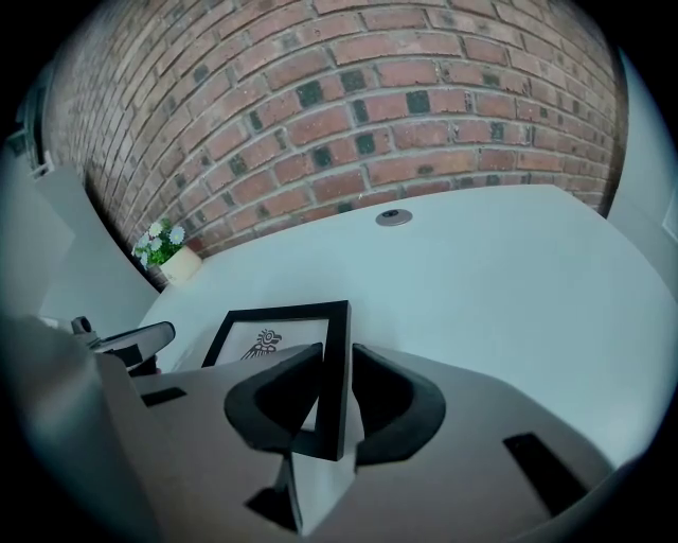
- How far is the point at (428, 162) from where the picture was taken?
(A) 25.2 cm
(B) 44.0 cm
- A
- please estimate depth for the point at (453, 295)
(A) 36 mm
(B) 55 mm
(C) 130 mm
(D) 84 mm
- C
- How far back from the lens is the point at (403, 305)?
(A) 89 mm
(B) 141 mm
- B
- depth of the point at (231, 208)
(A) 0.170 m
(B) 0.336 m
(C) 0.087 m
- B
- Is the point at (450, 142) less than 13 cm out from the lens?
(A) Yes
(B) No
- B
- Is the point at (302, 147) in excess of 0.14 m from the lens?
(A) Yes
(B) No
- A
